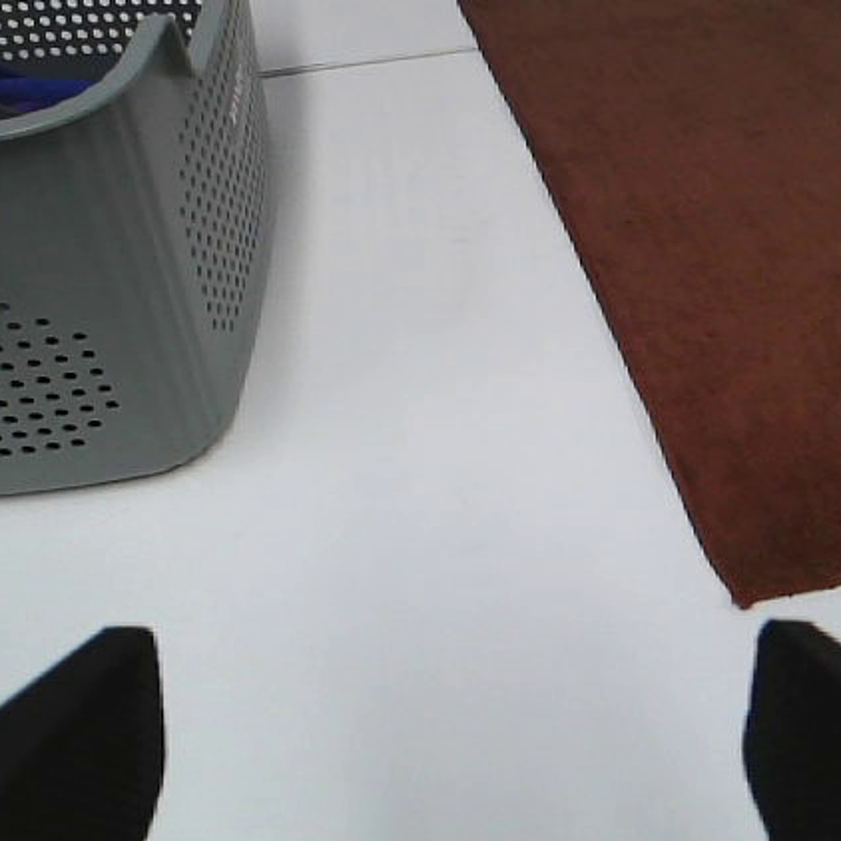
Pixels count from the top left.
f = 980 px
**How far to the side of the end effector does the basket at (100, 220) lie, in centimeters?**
left by 11.9 centimeters

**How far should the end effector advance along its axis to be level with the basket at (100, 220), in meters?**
0.248 meters

